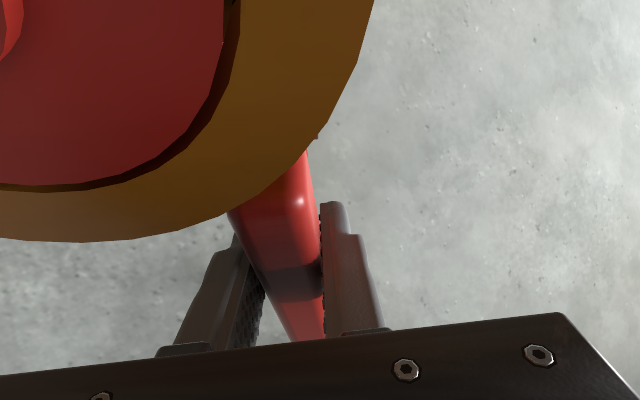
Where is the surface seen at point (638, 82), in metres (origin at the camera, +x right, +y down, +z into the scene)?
(0.696, -0.257, 0.767)

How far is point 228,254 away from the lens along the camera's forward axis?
0.117 metres

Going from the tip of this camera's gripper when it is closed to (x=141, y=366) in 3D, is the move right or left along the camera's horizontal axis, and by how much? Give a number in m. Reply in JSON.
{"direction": "left", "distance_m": 0.022}

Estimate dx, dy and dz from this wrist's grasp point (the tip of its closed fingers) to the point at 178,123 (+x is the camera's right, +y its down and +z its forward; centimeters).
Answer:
(-1.1, -2.3, -9.8)

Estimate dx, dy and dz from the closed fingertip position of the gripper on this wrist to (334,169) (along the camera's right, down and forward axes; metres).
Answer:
(0.033, -0.059, 0.394)

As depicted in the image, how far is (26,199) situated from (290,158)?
0.162 ft

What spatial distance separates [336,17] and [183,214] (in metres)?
0.048

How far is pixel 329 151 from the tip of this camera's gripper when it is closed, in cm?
40.0

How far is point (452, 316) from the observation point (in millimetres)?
640

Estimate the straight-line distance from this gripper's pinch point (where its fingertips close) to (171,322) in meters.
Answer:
0.413

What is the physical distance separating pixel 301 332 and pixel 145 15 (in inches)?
5.13

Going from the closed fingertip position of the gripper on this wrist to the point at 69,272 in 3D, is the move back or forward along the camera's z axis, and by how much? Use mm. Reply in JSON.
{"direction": "forward", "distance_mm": 287}

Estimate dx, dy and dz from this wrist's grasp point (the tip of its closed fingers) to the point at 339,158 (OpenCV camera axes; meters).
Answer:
(0.041, -0.076, 0.396)

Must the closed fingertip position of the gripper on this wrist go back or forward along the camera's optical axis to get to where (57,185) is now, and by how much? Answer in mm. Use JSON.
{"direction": "back", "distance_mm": 87}

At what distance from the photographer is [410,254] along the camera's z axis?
1.975 ft

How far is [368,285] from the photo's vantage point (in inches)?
3.72

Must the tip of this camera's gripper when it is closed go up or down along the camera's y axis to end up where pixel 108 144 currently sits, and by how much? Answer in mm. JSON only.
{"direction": "up", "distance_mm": 20}

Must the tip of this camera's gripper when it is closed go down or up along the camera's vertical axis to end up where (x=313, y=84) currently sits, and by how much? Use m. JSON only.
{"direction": "up", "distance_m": 0.028}

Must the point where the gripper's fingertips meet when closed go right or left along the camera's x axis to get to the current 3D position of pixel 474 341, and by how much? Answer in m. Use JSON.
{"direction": "right", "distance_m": 0.036}

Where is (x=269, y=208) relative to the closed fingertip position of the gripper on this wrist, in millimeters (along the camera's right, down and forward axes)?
(-2, -9, -66)
